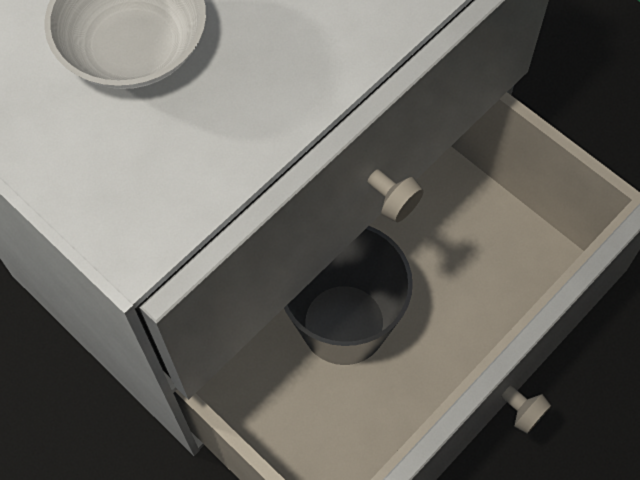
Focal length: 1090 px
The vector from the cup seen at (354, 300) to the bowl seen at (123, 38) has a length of 0.31 metres.
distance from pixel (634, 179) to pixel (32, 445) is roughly 0.50 metres
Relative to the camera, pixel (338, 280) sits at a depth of 0.81 metres.
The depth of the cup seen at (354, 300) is 0.81 metres.
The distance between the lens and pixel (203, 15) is 0.55 metres.
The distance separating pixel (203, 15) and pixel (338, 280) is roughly 0.30 metres.
